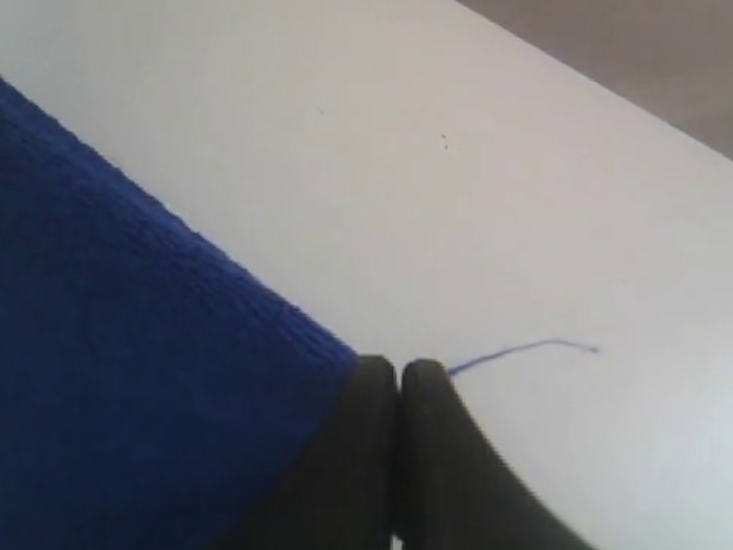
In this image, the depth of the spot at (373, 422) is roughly 0.095 metres.
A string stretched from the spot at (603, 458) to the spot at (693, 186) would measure 0.160 metres.
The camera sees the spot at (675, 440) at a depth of 0.317 metres.
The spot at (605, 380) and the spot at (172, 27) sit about 0.265 metres from each other.
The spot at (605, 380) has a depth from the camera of 0.323 metres.
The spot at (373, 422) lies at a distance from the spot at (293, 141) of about 0.268 metres.
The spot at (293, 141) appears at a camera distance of 0.348 metres.
